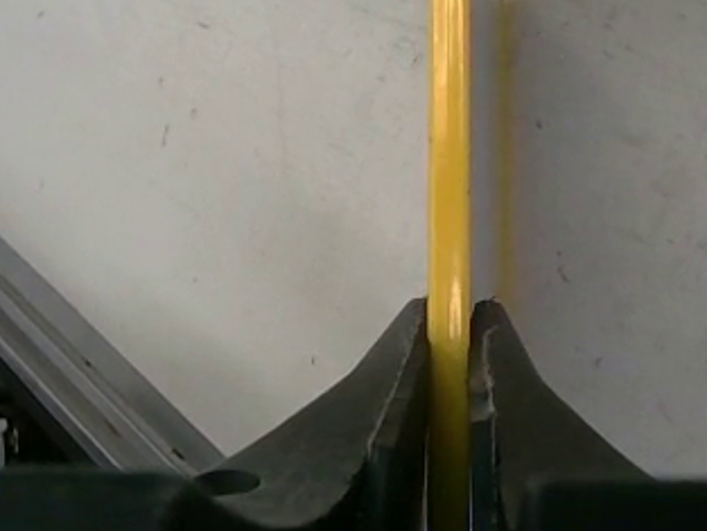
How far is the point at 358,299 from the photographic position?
377 millimetres

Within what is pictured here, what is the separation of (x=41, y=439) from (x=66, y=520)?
0.523 metres

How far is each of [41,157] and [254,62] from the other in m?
0.186

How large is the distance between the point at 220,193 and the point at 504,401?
1.157ft

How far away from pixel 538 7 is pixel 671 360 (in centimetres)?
13.9

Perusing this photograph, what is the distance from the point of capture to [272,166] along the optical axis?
1.368ft

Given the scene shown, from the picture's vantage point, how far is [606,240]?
299 millimetres

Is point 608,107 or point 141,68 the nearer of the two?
point 608,107

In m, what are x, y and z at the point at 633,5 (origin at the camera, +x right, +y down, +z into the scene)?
(0.098, -0.091, 0.296)

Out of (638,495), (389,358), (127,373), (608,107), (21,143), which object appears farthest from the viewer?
(21,143)

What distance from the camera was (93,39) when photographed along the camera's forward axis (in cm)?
52.3

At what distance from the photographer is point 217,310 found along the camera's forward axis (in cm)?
43.8

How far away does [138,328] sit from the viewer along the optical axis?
18.90 inches

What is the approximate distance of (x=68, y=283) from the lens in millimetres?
526

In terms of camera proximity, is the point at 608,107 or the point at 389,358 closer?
the point at 389,358

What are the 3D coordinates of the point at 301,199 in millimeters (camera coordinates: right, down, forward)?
(-22, -30, 403)

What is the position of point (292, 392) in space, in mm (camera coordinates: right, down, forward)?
(-25, 55, 401)

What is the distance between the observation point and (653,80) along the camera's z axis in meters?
0.289

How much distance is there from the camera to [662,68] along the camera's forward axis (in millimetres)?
287

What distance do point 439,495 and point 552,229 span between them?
21.0 cm

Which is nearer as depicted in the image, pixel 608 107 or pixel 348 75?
pixel 608 107

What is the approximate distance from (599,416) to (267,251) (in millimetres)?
180

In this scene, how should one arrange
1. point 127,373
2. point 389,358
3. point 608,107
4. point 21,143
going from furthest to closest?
point 21,143 → point 127,373 → point 608,107 → point 389,358
